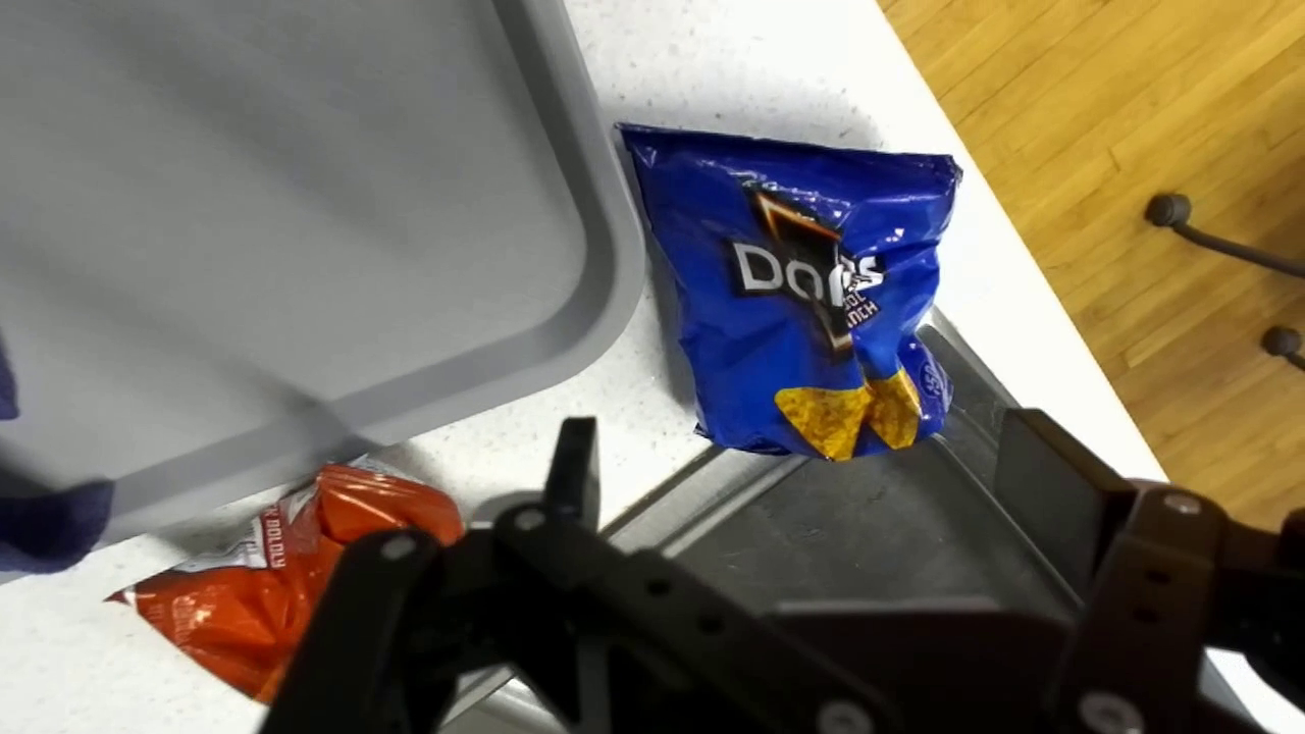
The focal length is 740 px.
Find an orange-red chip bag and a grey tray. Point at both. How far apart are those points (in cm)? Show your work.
Orange-red chip bag: pixel (265, 585), depth ~ 29.6 cm
Grey tray: pixel (305, 204), depth ~ 25.3 cm
Offset in the image plane ~ 14.7 cm
Depth offset = 29.6 - 25.3 = 4.3 cm
Straight-line distance = sqrt(offset in the image plane**2 + depth offset**2) = sqrt(14.7**2 + 4.3**2) = 15.3 cm
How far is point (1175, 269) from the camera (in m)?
1.429
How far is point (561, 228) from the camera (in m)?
0.274
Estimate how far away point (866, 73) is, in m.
0.264
